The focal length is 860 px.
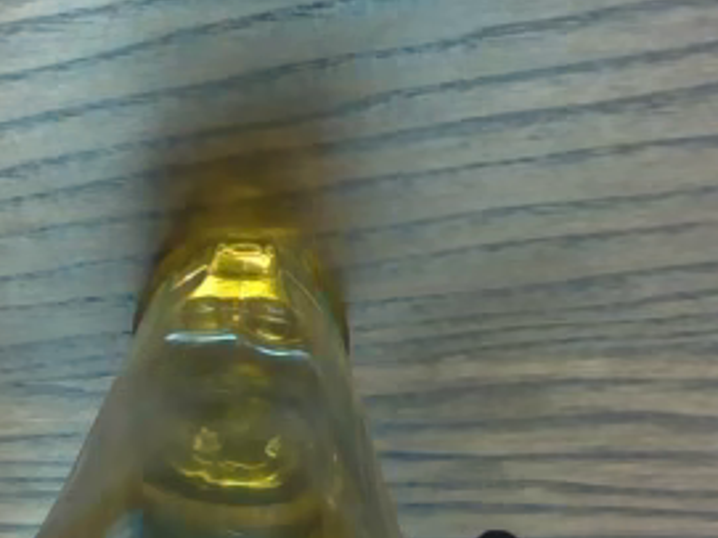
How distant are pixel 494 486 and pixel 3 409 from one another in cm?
11.4

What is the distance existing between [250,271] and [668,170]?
9.0cm

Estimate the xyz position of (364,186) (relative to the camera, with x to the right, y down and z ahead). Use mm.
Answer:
(0, -17, 185)

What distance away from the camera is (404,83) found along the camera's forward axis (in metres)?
0.180

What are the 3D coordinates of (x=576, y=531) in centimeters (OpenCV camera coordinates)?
(4.9, 6.0, 20.9)

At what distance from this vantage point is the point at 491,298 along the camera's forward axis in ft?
0.635

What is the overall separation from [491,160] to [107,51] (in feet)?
0.274

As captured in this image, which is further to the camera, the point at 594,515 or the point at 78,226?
the point at 594,515

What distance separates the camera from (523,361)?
0.649 ft

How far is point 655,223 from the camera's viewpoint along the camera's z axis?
0.193m

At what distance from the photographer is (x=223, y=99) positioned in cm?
17.7

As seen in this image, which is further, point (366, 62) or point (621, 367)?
point (621, 367)

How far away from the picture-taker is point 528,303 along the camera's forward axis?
0.195 m

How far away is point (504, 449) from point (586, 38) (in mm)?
91

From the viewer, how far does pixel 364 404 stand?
196mm

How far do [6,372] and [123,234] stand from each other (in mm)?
42

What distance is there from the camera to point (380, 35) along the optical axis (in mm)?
178

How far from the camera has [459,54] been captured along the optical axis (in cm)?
18.0

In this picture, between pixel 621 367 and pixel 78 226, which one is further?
pixel 621 367

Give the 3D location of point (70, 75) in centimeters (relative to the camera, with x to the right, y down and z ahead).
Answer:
(-6.0, -4.1, 17.2)

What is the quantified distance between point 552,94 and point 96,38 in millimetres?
95
